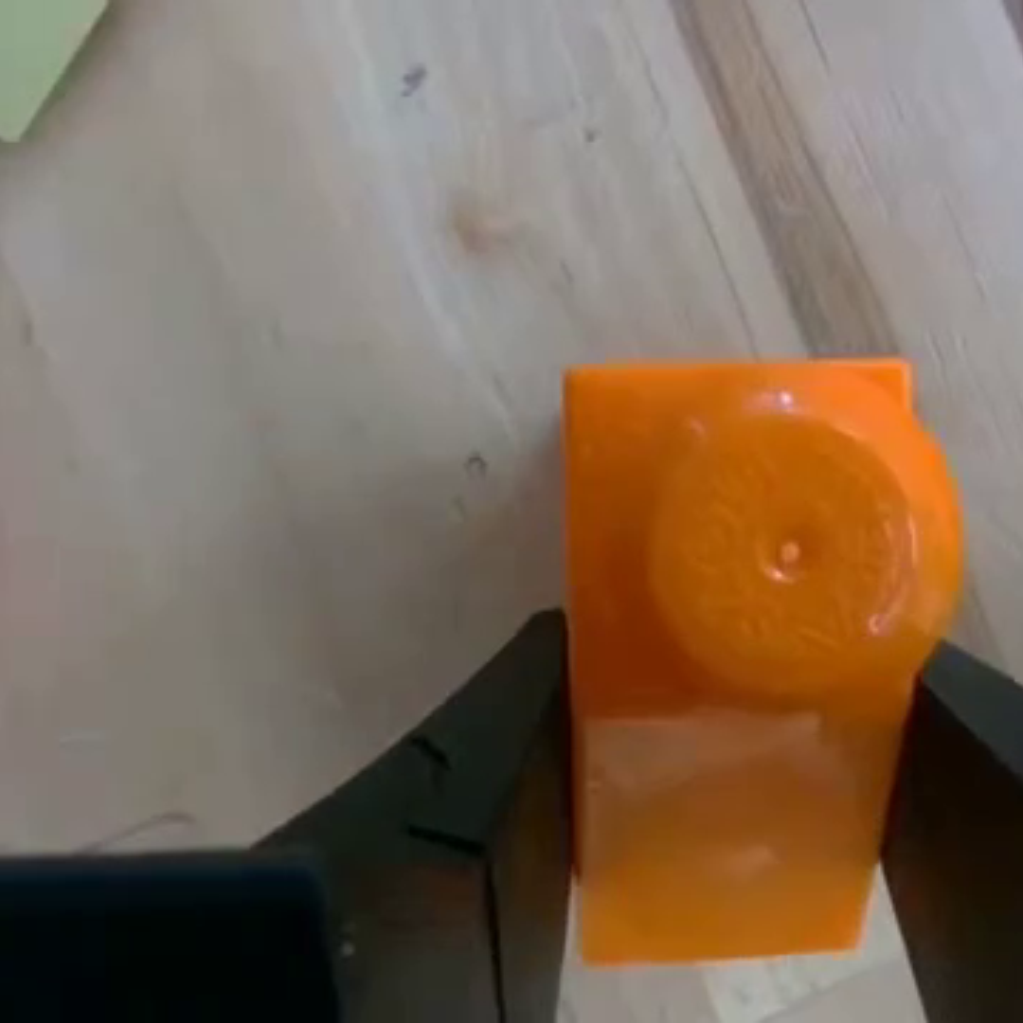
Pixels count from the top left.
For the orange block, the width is 3 centimeters.
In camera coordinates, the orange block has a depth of 7 centimeters.
